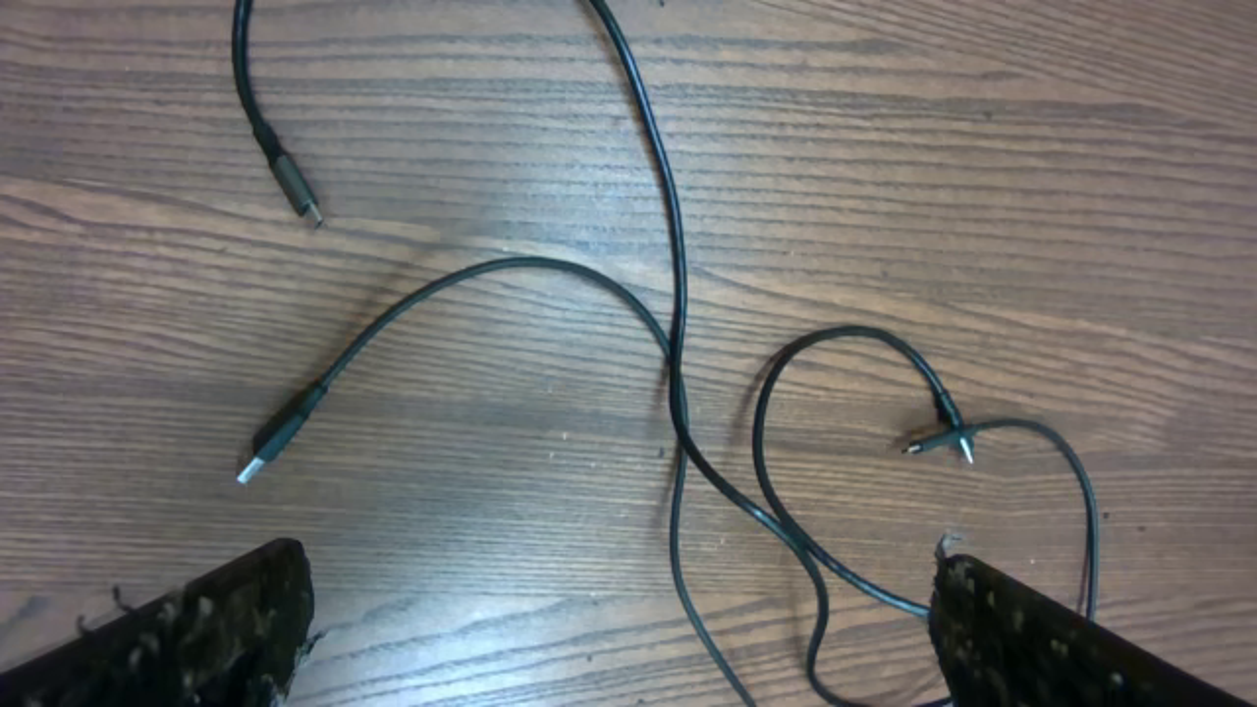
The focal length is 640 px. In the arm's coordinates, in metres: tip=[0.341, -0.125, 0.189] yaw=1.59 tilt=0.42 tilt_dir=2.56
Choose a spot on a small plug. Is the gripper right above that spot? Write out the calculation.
Small plug: at (281, 429)
Spot straight below the gripper: (519, 381)
Error right in the picture ≈ -0.096 m
Error up in the picture ≈ -0.015 m
Picture right, in the arm's axes = (cos(yaw), sin(yaw)) = (cos(1.59), sin(1.59)) = (-0.019, 1.000)
Picture up, in the arm's axes = (-sin(yaw), cos(yaw)) = (-1.000, -0.019)
Move = error right · picture right + error up · picture up = -0.096 · (-0.019, 1.000) + (-0.015) · (-1.000, -0.019) = (0.017, -0.096) m
Target = tip + move = (0.341, -0.125) + (0.017, -0.096) = (0.358, -0.221) m
Distance to move = √(0.017² + (-0.096)²) = 0.097 m
Lined up (within 0.02 m)? 0.097 ≥ 0.02, so no
